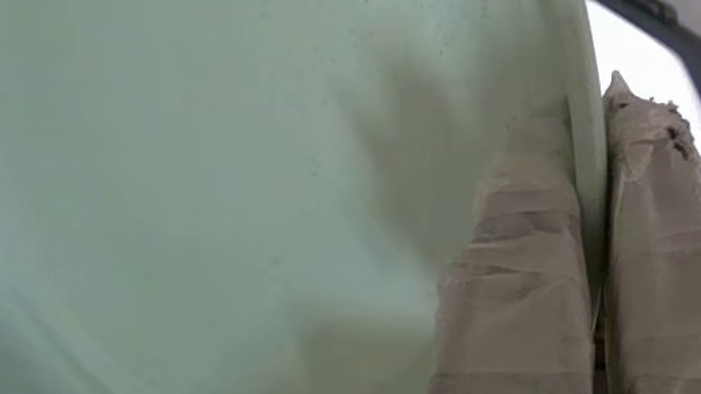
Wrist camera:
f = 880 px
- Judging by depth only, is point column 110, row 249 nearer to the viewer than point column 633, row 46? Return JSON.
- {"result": true}
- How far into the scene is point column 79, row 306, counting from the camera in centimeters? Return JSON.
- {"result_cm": 22.0}
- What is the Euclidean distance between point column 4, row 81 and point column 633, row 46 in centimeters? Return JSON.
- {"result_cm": 32.6}
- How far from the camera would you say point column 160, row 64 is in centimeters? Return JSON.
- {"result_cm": 19.8}
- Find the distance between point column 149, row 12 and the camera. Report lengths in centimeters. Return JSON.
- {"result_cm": 19.3}
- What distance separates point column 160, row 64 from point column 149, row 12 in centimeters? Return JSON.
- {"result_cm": 1.1}
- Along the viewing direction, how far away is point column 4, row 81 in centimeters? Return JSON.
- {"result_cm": 21.0}
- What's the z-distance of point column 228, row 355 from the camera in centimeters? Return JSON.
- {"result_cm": 21.1}
